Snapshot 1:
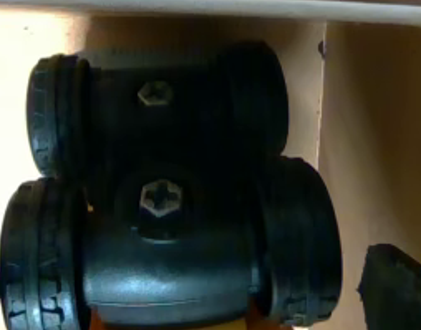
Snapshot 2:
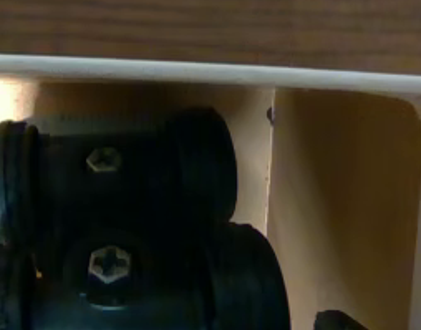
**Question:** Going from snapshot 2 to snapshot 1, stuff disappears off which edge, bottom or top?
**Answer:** Top

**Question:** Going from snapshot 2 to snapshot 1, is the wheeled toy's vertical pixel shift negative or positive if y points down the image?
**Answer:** Negative

